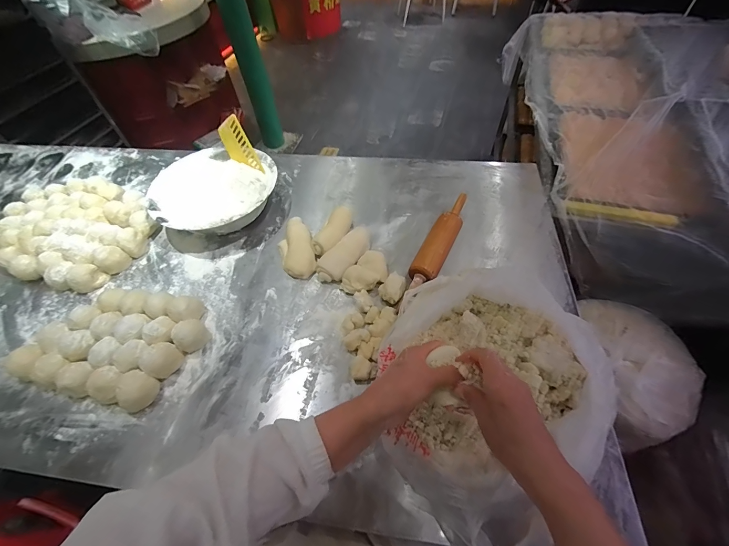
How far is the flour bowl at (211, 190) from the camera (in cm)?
73.8
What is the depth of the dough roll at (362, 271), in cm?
61.7
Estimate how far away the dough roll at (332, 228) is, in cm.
69.1
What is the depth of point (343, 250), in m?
0.633
